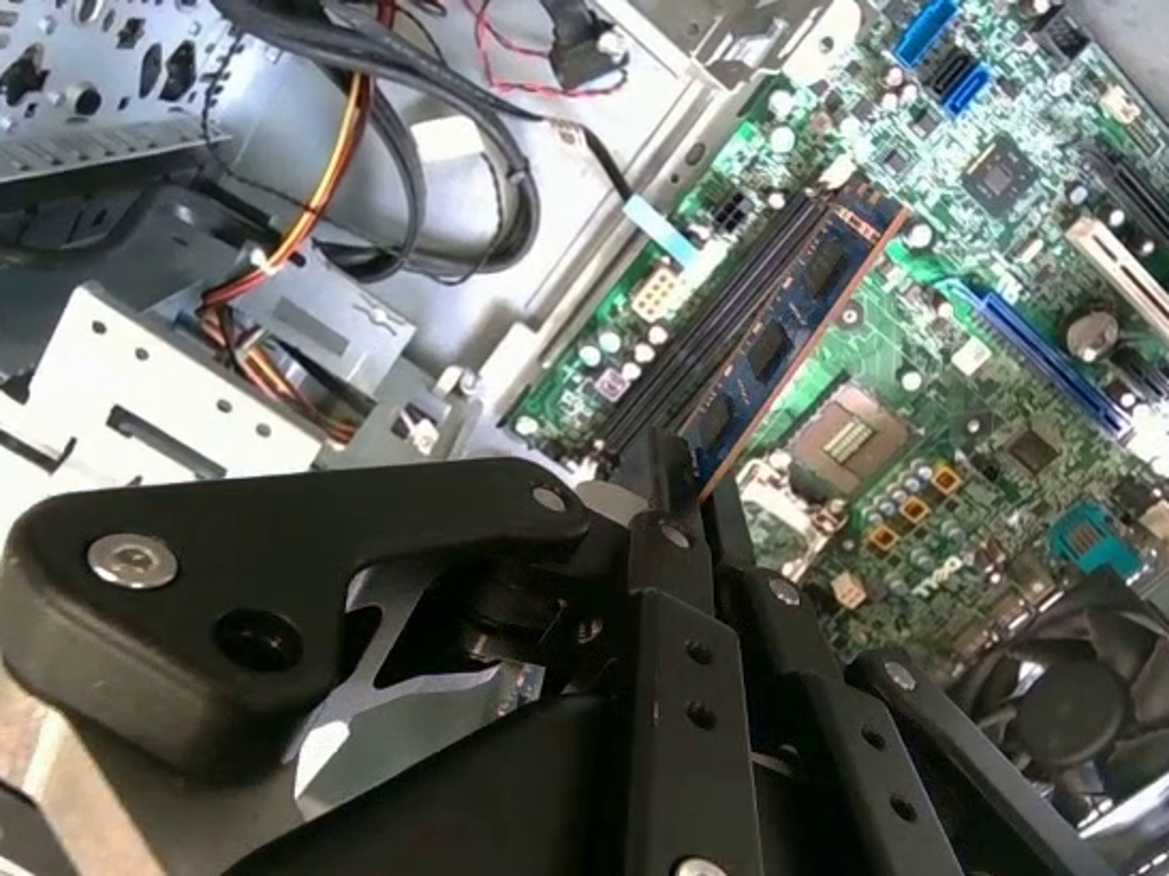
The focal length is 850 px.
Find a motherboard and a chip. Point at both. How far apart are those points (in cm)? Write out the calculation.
Motherboard: pixel (960, 436), depth ≈ 36.1 cm
Chip: pixel (999, 180), depth ≈ 31.1 cm
Difference across the image ≈ 9.1 cm
Depth difference = 36.1 - 31.1 = 5.0 cm
Straight-line distance = √(difference across the image² + depth difference²) = √(9.1² + 5.0²) = 10.4 cm
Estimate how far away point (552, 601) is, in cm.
11.1
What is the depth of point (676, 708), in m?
0.081
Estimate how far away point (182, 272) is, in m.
0.285
